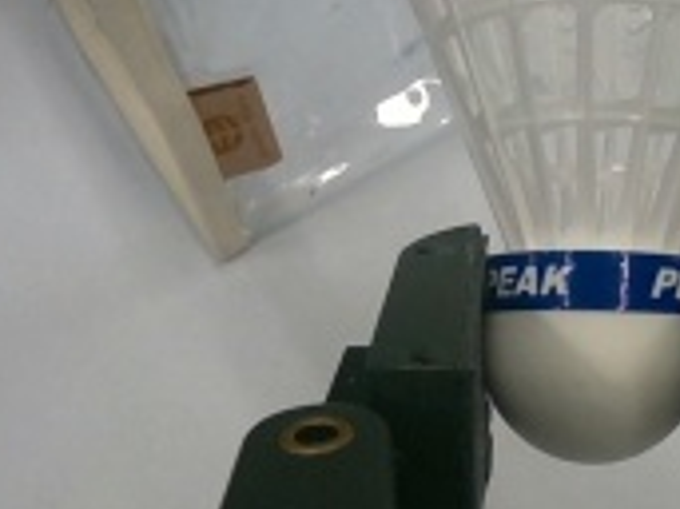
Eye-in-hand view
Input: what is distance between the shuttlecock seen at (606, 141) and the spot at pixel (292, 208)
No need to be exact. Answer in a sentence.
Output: The straight-line distance between the shuttlecock seen at (606, 141) and the spot at pixel (292, 208) is 0.20 meters.
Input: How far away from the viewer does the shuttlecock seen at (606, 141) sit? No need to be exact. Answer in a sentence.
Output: Seen from the camera, the shuttlecock seen at (606, 141) lies at a depth of 0.09 meters.
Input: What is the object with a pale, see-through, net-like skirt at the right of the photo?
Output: It is a plastic badminton shuttlecock.
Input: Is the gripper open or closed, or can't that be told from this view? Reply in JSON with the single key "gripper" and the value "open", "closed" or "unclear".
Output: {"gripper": "unclear"}
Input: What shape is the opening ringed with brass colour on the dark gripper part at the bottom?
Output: Round, seen as an oval
